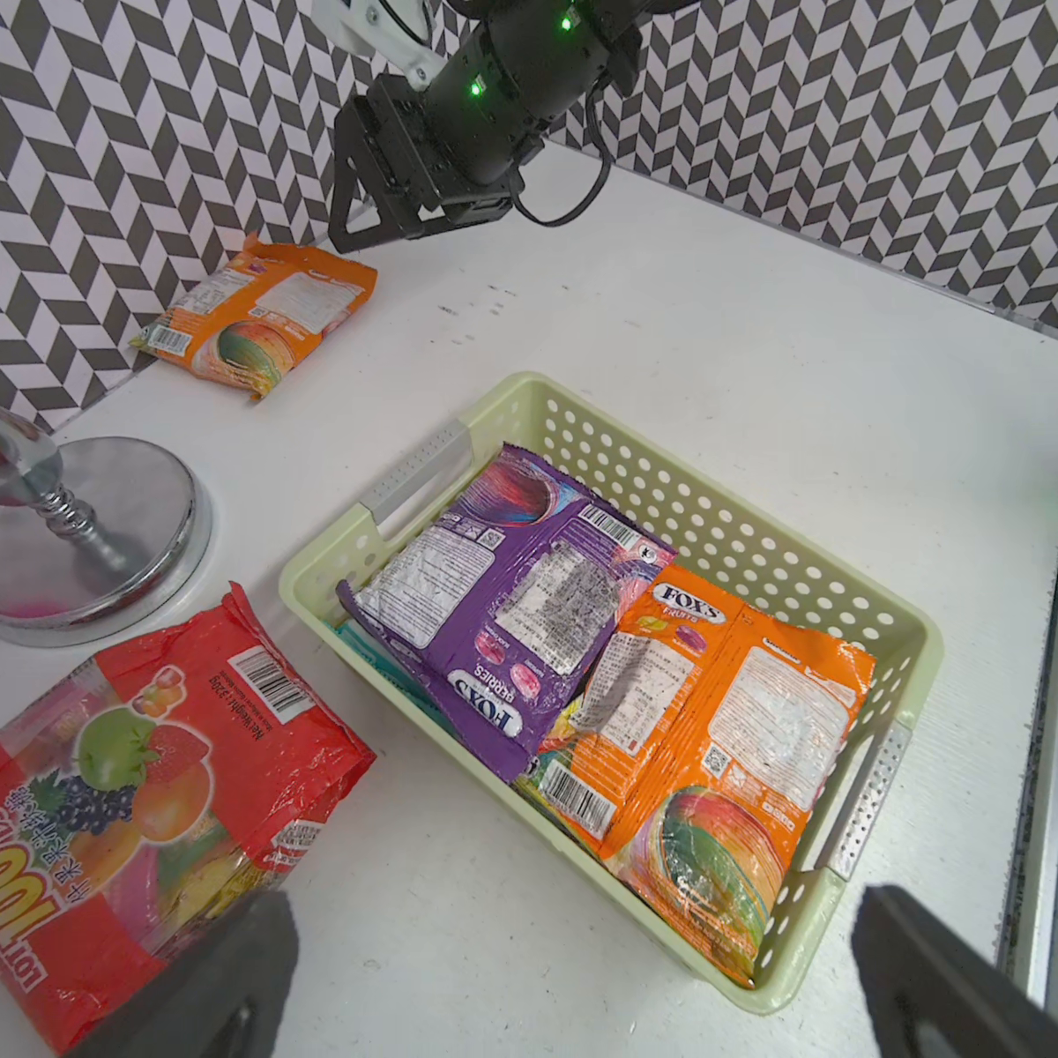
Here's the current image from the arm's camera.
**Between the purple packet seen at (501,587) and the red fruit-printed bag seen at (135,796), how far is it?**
about 198mm

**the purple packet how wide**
about 119mm

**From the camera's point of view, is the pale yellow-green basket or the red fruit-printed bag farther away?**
the pale yellow-green basket

